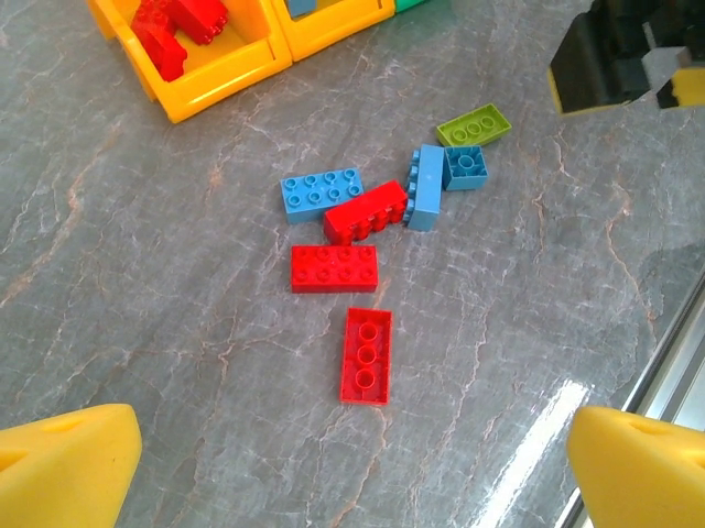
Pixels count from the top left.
(1) Can you see if the red lego at (368, 327) is left of the fingertips?
Solution: No.
(2) Would a 20 cm advance of the TCP along its approach vector fall short of the blue studded plastic brick at (310, 195)?
Solution: Yes.
(3) Which way is the blue studded plastic brick at (310, 195) from the fingertips, left or right, and how far?
Solution: Left by 3.4 cm.
(4) How far forward is the red lego at (368, 327), measured from the fingertips along where the gripper points?
Solution: 19.0 cm.
